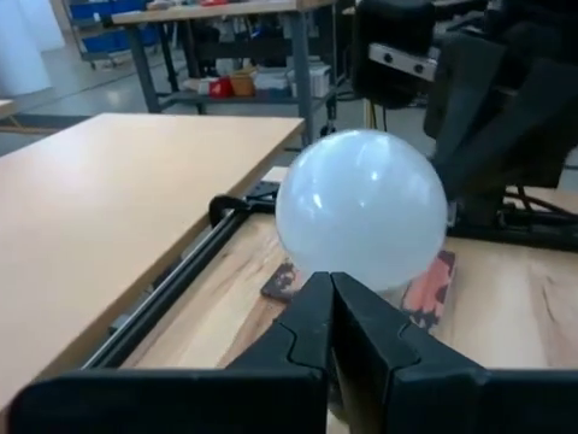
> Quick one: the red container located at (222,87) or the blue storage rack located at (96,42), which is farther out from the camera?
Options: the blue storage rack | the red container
the blue storage rack
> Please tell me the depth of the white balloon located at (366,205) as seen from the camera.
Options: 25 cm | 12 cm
12 cm
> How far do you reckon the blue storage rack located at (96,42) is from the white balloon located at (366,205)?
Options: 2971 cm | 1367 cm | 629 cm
629 cm
